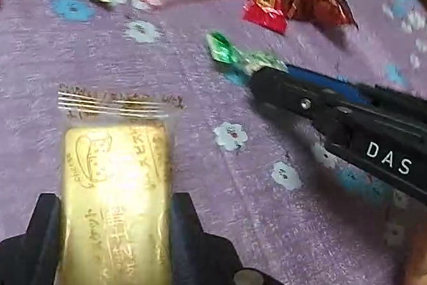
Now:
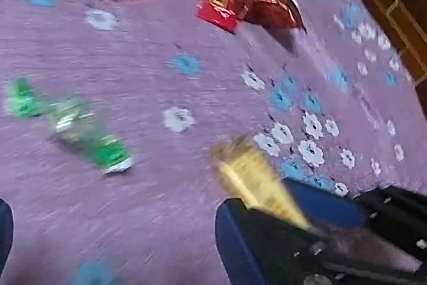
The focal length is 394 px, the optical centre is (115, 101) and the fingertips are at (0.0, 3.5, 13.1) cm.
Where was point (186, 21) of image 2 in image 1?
[233, 26]
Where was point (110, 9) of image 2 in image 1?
[152, 20]
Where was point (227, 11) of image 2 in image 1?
[275, 11]
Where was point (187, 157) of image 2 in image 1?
[242, 178]
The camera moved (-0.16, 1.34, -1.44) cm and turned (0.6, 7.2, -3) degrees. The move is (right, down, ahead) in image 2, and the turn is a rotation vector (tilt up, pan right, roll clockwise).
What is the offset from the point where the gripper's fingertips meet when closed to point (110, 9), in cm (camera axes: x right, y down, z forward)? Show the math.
Match in image 1: (152, 20)
Lens distortion: small
Without the rotation = (152, 20) rotated by (-0.6, -7.2, 3) degrees = (106, 25)
Shift in y = 25 - 9 = 16 px
Pixels from centre = 25 - 101 = -76 px
Depth = (focal length * move down - pixels from centre * move ahead) / shift = (394 * 1.34 - (-76) * (-1.44)) / 16 = (527.96 - 109.44) / 16 = 418.52 / 16 = 26.2 cm
Right of the camera = (x - centre x) * depth / focal length = (110 - 115) * 26.2 / 394 = -0.3 cm
Down from the camera = (y - centre y) * depth / focal length = (9 - 101) * 26.2 / 394 = -6.1 cm
From the fingertips = (right, down, depth) - fingertips = (-0.3, -6.1, 26.2) - (0.0, 3.5, 13.1) = (-0.3, -9.6, 13.1) cm
Between the fingers? no
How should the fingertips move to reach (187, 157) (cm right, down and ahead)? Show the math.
Match in image 1: (242, 178)
Lens distortion: too large to triangulate
Depth ~ 21.3 cm
Right of the camera = (x - centre x) * depth / focal length = (187 - 115) * 21.3 / 394 = 3.9 cm
Down from the camera = (y - centre y) * depth / focal length = (157 - 101) * 21.3 / 394 = 3.0 cm
From the fingertips = (right, down, depth) - fingertips = (3.9, 3.0, 21.3) - (0.0, 3.5, 13.1) = (3.9, -0.5, 8.2) cm
Between the fingers? no
